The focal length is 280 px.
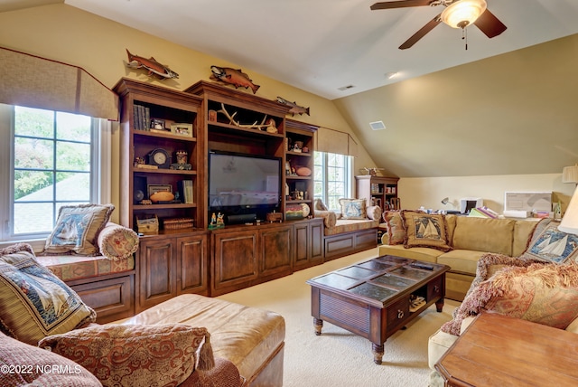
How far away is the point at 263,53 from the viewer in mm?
3570

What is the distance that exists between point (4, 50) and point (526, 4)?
4563 mm

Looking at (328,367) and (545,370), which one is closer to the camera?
(545,370)

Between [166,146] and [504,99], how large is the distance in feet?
16.1

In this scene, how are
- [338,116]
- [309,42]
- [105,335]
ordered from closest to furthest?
[105,335]
[309,42]
[338,116]

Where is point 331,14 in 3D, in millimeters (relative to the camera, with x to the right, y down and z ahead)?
(423, -1758, 2730)

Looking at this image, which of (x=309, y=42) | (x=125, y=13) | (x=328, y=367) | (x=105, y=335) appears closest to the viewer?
(x=105, y=335)

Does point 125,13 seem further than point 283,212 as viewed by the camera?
No

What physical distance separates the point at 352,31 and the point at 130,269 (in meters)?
3.30

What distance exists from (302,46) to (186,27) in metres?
1.34

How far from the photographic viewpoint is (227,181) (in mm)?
3357

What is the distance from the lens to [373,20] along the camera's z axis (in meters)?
2.82

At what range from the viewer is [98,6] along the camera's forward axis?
8.75 ft

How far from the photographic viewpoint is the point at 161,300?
272cm

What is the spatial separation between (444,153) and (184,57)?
196 inches

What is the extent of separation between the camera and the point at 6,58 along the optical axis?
2.24m

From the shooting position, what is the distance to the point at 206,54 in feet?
11.8

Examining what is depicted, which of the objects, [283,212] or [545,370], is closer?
[545,370]

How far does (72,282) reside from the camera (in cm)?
222

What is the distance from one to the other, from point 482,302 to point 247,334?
1112 millimetres

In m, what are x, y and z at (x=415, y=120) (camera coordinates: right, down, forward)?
(2.39, -1.37, 5.21)

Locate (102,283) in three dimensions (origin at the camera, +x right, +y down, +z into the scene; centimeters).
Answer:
(-160, 77, 238)

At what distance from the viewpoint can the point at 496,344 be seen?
96 cm
